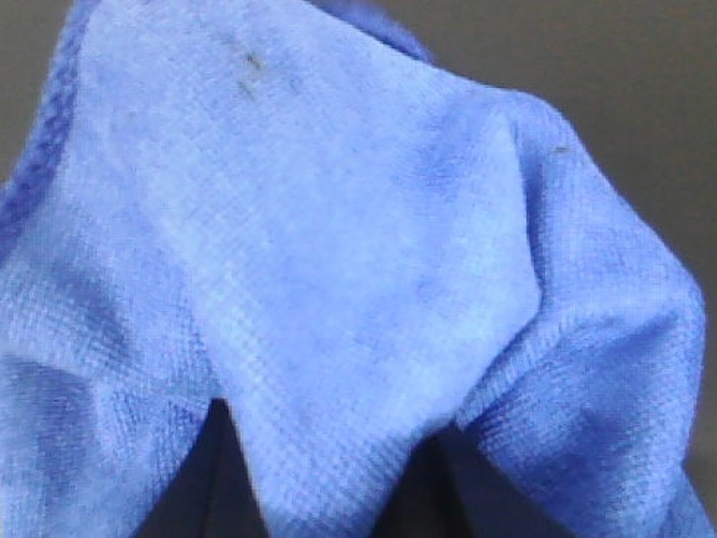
Operator: is point column 575, row 414 nearer to camera compared to point column 711, row 68
A: No
B: Yes
Robot: B
Operator: Which is further into the scene, point column 667, row 459 or point column 398, row 340?
A: point column 667, row 459
B: point column 398, row 340
Robot: A
Operator: Give an estimate of the distance between point column 667, row 459 and point column 654, row 164.
A: 91mm
B: 62mm
Robot: A
